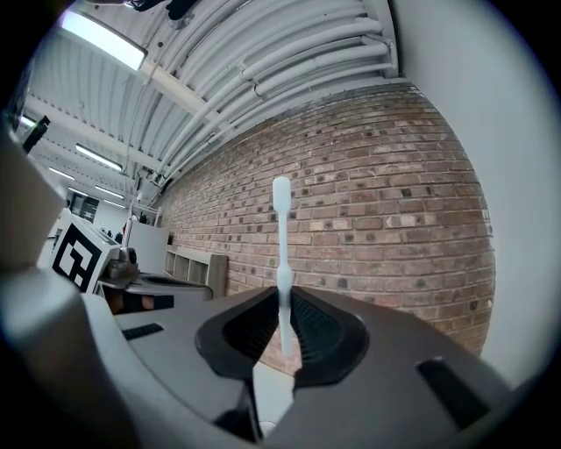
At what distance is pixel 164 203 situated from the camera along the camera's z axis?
7.381 feet

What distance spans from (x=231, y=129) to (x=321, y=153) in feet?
3.489

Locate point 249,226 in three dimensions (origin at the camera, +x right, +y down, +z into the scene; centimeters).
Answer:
(-20.5, 1.4, 77.4)

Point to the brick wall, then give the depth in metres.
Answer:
(377, 193), 0.477 metres

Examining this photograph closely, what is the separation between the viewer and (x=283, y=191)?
0.104m

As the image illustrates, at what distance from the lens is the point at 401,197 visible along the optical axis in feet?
1.391

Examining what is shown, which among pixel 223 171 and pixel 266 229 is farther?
pixel 223 171

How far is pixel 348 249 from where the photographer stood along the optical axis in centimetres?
48.6

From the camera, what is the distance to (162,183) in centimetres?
208.6

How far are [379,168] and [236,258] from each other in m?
0.885

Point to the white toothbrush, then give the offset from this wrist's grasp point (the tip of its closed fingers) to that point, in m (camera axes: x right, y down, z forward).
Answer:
(282, 237), offset (0.006, -0.042, 0.004)

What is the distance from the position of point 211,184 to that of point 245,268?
0.935 m

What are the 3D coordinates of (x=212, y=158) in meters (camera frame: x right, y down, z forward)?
(-0.854, -0.792, 1.385)

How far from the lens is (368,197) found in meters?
0.491

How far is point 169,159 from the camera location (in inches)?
61.20

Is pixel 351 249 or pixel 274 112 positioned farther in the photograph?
pixel 274 112

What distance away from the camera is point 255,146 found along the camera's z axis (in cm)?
98.0

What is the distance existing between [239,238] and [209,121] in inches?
49.14

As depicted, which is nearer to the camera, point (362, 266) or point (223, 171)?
point (362, 266)
